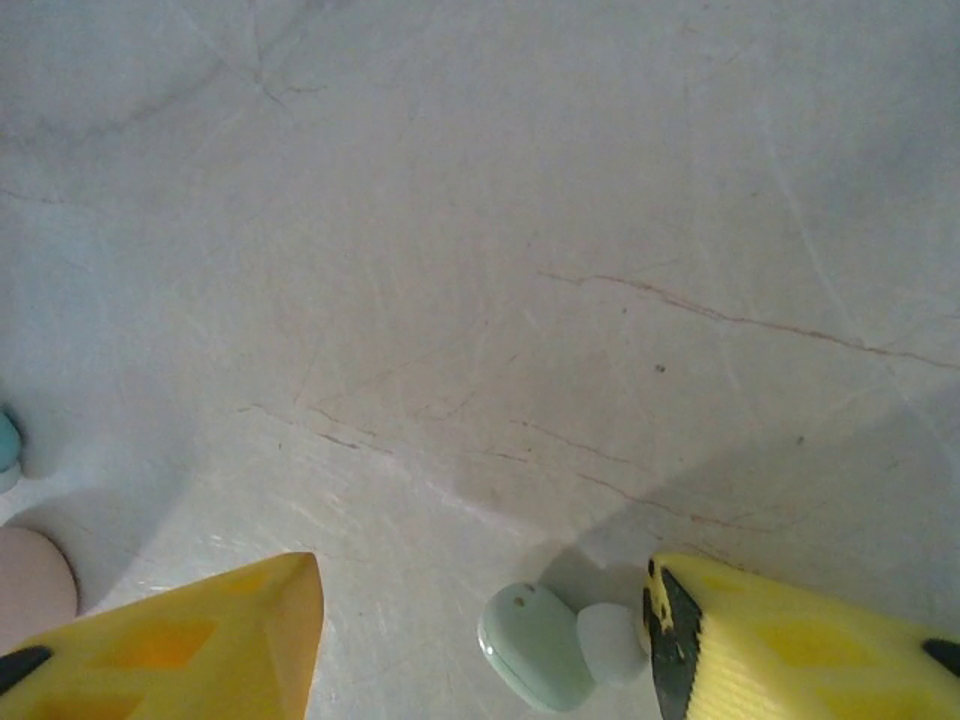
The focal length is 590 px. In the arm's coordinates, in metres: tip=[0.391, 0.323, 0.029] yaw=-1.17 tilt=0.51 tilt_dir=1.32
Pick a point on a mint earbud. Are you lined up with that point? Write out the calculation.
Mint earbud: pixel (534, 647)
Going straight down, the gripper lands at: (514, 546)
Error right in the picture: about 0.009 m
Error up in the picture: about -0.010 m
Picture right, in the arm's axes = (cos(yaw), sin(yaw)) = (cos(-1.17), sin(-1.17)) = (0.390, -0.921)
Picture up, in the arm's axes = (-sin(yaw), cos(yaw)) = (0.921, 0.390)
Move = error right * picture right + error up * picture up = 0.009 * (0.390, -0.921) + (-0.010) * (0.921, 0.390) = (-0.006, -0.012) m
Goal = tip + move = (0.391, 0.323) + (-0.006, -0.012) = (0.385, 0.311) m
Length of the move = sqrt((-0.006)^2 + (-0.012)^2) = 0.013 m
Lined up (within 0.02 m)? 0.013 < 0.02, so yes
